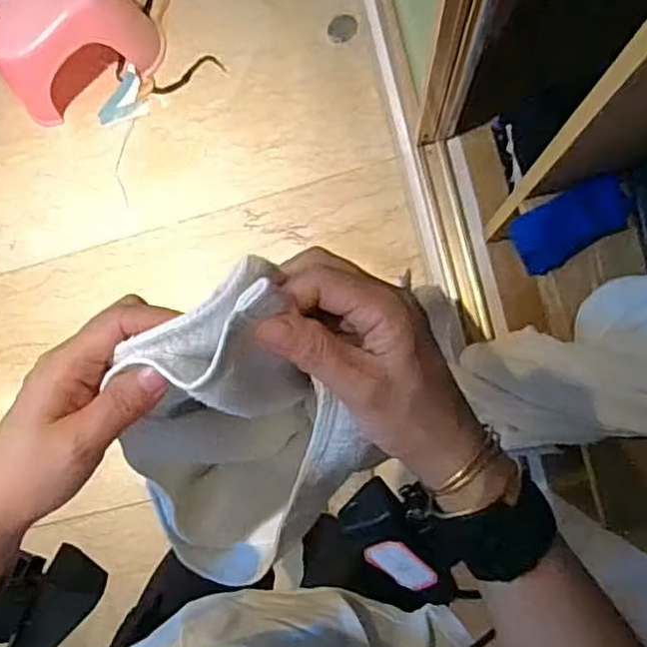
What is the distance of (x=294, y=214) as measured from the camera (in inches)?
54.03

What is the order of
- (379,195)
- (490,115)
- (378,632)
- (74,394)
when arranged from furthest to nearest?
(379,195)
(490,115)
(378,632)
(74,394)

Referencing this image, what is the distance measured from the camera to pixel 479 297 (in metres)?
1.216

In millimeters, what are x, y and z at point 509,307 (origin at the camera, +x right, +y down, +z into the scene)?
(331, -25, 1201)

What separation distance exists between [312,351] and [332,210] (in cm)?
113.0

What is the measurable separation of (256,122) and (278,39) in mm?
179

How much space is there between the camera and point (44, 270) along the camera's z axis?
4.581 feet

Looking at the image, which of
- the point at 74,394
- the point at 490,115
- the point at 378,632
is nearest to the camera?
the point at 74,394

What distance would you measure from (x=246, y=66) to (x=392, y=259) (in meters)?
0.517

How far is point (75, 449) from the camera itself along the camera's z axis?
254mm

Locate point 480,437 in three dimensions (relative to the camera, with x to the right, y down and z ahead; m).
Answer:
(0.069, 0.051, 0.287)

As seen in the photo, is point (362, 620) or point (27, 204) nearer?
point (362, 620)

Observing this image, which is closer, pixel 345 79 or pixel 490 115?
pixel 490 115

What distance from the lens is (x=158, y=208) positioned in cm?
139.9

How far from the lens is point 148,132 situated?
141.4cm

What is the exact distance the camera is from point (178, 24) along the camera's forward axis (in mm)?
1431

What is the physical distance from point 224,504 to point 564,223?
0.630m

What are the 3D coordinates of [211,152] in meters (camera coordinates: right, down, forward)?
(-0.244, -0.360, 1.401)

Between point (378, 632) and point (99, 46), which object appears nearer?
point (378, 632)

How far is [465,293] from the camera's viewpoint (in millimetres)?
1223

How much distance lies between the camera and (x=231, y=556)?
47.8cm

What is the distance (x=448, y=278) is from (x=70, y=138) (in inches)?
34.47
